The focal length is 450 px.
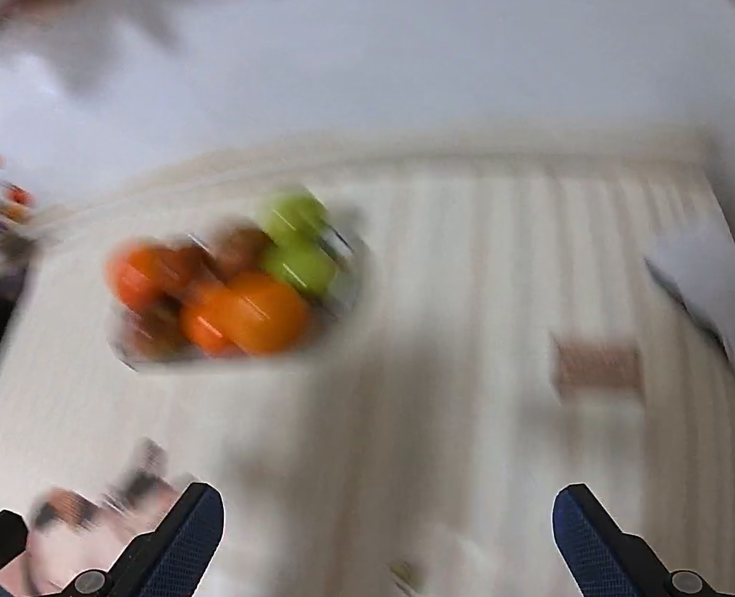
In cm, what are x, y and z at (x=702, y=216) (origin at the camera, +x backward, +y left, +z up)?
(-32.5, -30.4, 8.9)

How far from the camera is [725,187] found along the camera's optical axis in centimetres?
35.2

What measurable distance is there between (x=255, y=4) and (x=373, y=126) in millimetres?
180

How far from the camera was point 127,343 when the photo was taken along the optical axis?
41.7cm

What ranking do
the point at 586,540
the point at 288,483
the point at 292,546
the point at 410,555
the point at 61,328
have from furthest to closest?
the point at 61,328 → the point at 288,483 → the point at 292,546 → the point at 410,555 → the point at 586,540

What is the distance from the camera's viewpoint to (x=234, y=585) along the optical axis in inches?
11.12

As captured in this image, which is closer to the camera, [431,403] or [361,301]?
[431,403]

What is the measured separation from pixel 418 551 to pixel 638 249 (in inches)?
12.41

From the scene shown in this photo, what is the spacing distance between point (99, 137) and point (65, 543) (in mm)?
485

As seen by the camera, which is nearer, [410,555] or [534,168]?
[410,555]

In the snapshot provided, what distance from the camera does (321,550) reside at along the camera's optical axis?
0.28 m

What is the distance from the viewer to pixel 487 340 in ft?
1.12

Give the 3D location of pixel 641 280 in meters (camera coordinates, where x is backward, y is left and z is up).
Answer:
(-0.332, -0.233, 0.023)

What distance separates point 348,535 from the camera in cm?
28.6

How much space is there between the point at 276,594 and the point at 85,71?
560 mm

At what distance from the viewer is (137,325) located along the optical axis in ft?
1.22

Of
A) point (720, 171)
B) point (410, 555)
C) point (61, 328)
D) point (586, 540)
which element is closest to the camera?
point (586, 540)

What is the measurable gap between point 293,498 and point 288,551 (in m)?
0.04

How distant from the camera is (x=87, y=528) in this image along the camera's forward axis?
1.118 feet

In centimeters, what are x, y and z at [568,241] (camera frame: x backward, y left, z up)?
(-37.2, -17.8, 5.6)

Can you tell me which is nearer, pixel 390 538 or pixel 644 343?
pixel 390 538

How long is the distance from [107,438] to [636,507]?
482 mm

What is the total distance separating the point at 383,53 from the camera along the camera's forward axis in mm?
370
